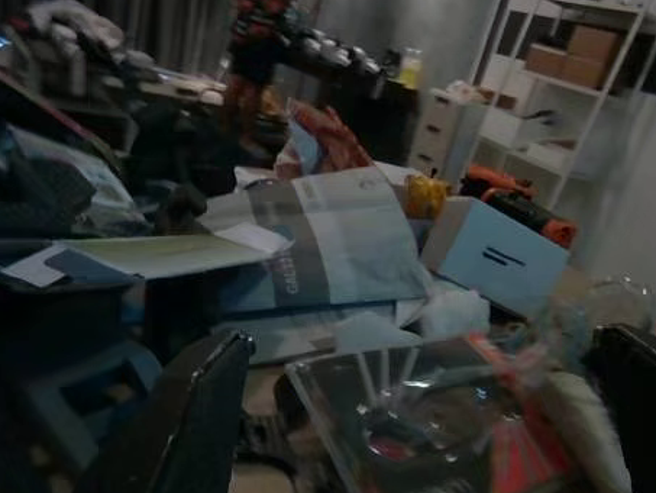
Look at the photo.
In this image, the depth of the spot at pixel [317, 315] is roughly 0.380 metres.
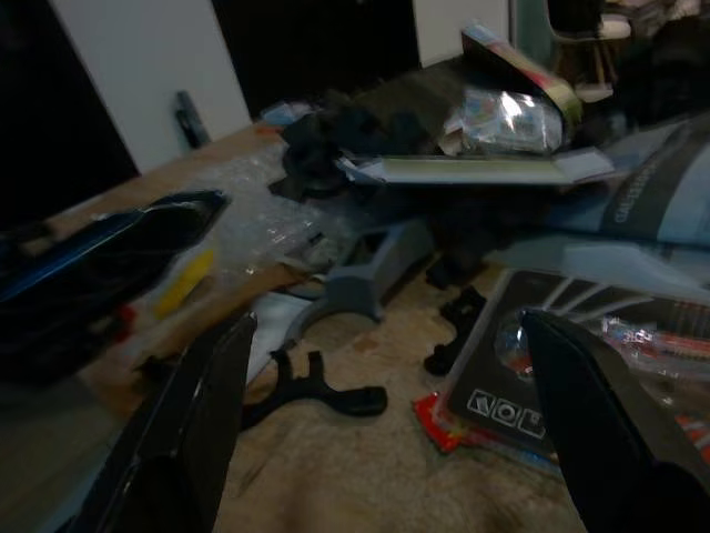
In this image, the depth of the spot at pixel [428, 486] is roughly 0.168 metres.
